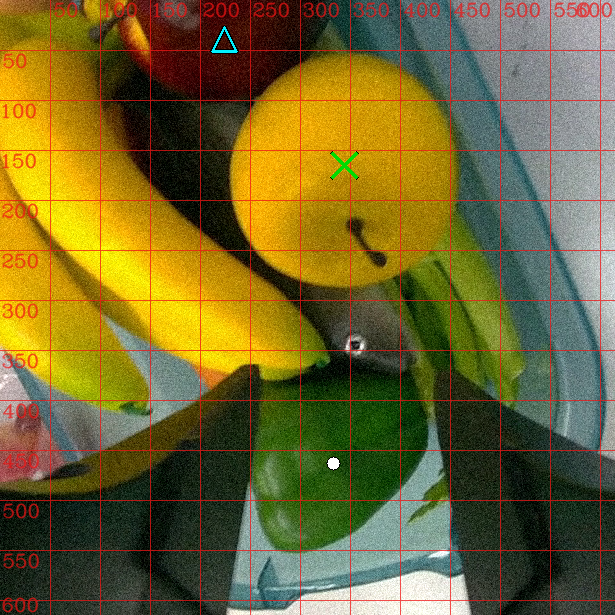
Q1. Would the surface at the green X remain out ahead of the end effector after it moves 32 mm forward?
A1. Yes.

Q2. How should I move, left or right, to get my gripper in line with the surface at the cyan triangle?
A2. Pretty sure it's left.

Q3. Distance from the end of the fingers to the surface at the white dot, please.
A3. The fingertips are 75 mm from the surface at the white dot.

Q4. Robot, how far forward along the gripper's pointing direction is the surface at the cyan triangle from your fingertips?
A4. Still 85 mm.

